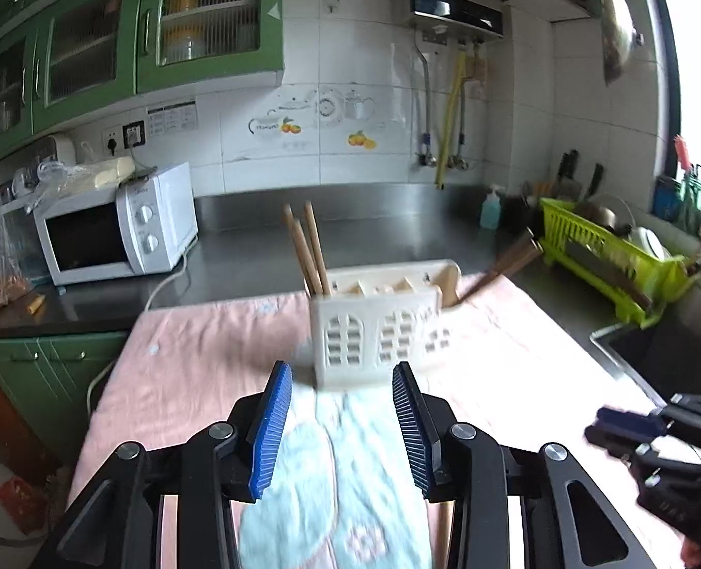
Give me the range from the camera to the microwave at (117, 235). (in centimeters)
63.4 cm
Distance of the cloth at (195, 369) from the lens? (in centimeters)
41.9 cm
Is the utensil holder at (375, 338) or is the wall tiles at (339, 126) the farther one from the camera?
the wall tiles
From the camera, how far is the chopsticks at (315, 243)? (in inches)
11.3 in
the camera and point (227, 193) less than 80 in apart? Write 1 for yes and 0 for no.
1
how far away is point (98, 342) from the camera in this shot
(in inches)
22.2 in
